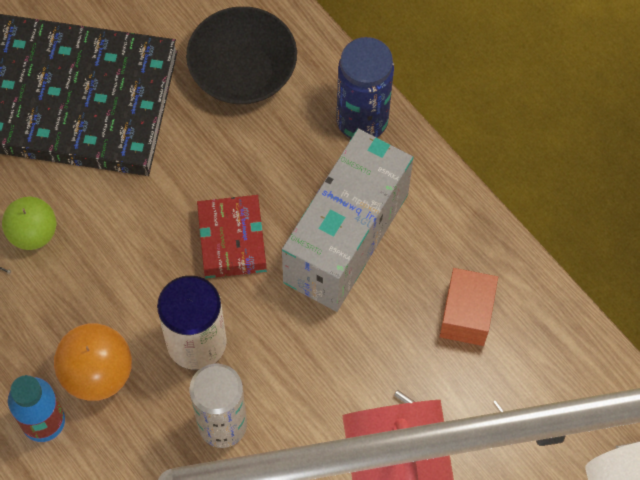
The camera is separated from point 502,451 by 5.3 ft.
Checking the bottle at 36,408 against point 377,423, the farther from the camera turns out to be the bottle at 36,408.
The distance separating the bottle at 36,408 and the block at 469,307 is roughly 1.5 ft.
